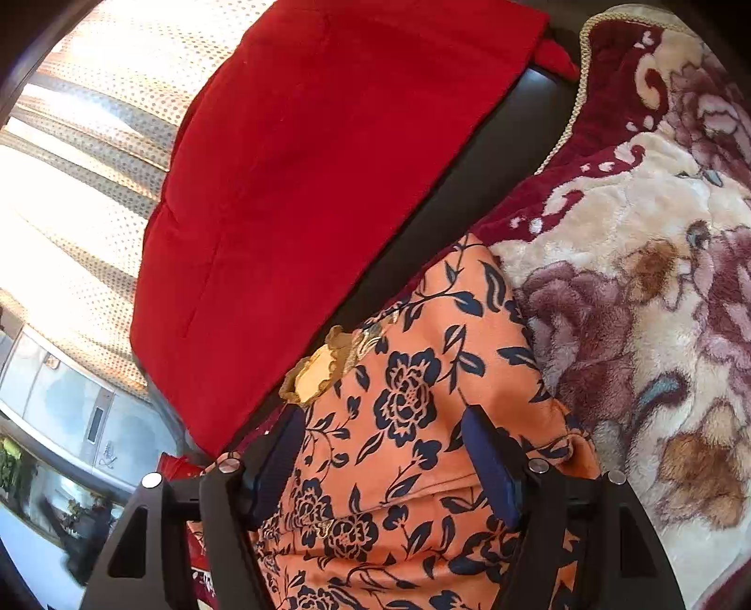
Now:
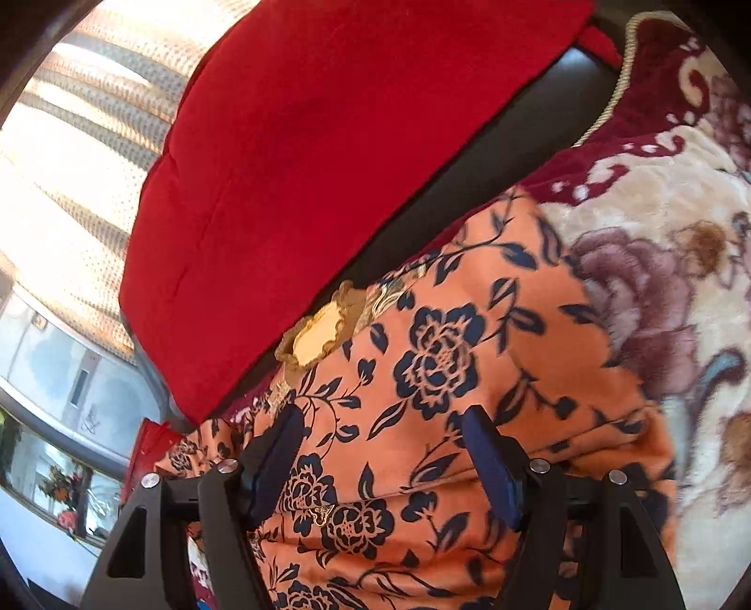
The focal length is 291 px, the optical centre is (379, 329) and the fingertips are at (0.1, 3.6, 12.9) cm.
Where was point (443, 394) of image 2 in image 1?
[411, 425]
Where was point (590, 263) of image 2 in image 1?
[537, 300]
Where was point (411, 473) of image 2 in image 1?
[387, 490]
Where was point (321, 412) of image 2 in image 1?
[319, 442]
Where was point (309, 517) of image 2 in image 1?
[313, 531]
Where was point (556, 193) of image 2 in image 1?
[513, 229]
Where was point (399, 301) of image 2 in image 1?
[377, 345]
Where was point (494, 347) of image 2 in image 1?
[447, 386]
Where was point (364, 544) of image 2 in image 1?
[357, 550]
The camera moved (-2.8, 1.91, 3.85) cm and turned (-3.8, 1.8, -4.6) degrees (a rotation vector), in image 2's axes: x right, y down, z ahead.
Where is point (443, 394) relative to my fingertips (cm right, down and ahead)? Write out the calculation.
Match in image 1: (411, 425)
Lens distortion: small
Corrected for the turn = (411, 425) rotated by (3.8, -1.8, 4.6) degrees = (394, 406)
Disparity in x = 394 - 443 = -49 px
Pixels from centre = 394 - 379 = 15 px
Depth = (focal length × move right - pixels from centre × move ahead) / disparity = (291 × (-2.8) - 15 × 3.85) / (-49) = (-814.8 - 57.75) / (-49) = -872.55 / (-49) = 17.8 cm
Right of the camera ≈ 4.1 cm
Down from the camera ≈ 4.1 cm
Offset = (right, down, depth) - fingertips = (4.1, 4.1, 17.8) - (0.1, 3.6, 12.9) = (4.0, 0.5, 4.9) cm
Between the fingers? no
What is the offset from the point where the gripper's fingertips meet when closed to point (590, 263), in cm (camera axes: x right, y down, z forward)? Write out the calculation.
Match in image 1: (537, 300)
Lens distortion: too large to triangulate
Depth ≈ 14.6 cm
Right of the camera ≈ 13.5 cm
Down from the camera ≈ -4.2 cm
Offset = (right, down, depth) - fingertips = (13.5, -4.2, 14.6) - (0.1, 3.6, 12.9) = (13.4, -7.8, 1.7) cm
Between the fingers? no
